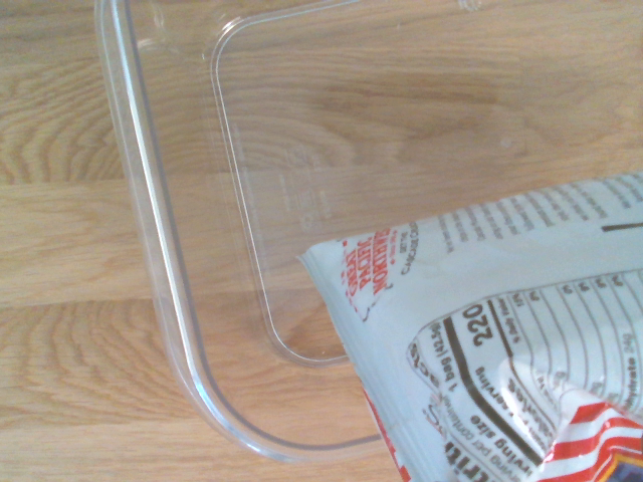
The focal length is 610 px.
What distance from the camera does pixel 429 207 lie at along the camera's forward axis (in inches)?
10.25

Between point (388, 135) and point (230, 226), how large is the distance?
7.8 centimetres

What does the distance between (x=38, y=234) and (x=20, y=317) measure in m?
0.035

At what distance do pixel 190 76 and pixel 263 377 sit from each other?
0.429 ft

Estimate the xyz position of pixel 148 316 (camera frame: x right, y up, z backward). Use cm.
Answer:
(-7.3, -3.4, -25.5)

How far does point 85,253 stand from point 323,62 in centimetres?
12.8

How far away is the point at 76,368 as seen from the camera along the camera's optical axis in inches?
9.99

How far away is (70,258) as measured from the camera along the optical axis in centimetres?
25.5

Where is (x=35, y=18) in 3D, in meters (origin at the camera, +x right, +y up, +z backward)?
(-0.121, 0.092, -0.260)

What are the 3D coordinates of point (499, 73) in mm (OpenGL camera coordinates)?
(76, 69, -263)

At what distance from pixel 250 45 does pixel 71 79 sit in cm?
7.7

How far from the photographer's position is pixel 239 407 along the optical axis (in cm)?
25.5

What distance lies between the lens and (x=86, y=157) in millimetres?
257

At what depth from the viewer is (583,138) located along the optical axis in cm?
26.3

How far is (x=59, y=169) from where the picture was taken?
25.7 cm

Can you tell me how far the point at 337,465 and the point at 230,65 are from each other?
0.570ft

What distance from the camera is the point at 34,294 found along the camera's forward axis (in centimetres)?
25.4

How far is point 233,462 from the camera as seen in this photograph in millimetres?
253
